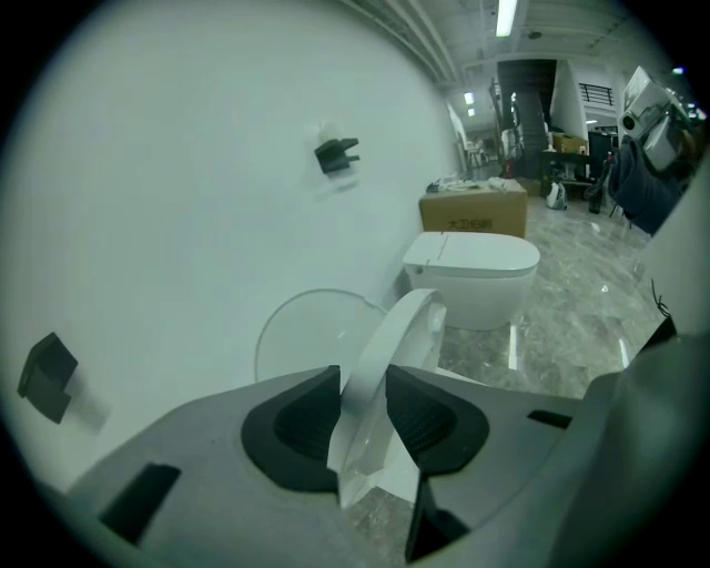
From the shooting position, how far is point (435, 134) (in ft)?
5.449

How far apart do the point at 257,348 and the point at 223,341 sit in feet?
0.978

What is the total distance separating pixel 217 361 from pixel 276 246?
0.380 metres

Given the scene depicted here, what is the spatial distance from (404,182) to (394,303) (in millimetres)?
855

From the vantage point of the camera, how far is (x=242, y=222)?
1.291ft

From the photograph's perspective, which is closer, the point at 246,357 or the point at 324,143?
the point at 246,357

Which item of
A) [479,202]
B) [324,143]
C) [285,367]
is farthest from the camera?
[479,202]

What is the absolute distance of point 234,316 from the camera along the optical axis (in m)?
0.400

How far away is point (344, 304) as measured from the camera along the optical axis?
1.022 feet

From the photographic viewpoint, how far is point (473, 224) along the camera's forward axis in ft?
3.669

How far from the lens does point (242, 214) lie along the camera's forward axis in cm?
38.9

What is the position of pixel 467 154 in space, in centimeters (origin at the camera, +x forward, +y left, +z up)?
(279.6, -234.6, 288.1)

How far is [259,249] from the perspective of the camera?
0.439m

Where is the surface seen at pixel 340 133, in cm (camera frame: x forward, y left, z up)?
(51.5, 8.4, 58.2)

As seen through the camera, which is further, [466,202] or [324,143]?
[466,202]

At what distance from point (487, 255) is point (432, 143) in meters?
1.755

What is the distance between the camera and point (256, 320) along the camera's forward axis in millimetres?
450
